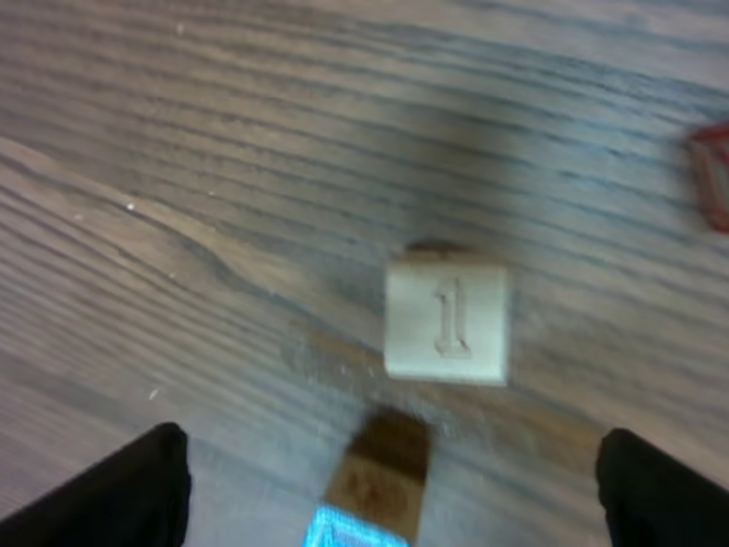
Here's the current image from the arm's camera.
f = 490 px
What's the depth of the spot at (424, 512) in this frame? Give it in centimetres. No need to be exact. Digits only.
16

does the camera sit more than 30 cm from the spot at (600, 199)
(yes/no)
no

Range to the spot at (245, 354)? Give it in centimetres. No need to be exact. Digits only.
17

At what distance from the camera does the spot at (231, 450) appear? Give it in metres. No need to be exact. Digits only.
0.17

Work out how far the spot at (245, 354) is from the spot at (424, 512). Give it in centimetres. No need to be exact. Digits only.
8

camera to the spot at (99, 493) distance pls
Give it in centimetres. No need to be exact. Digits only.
7

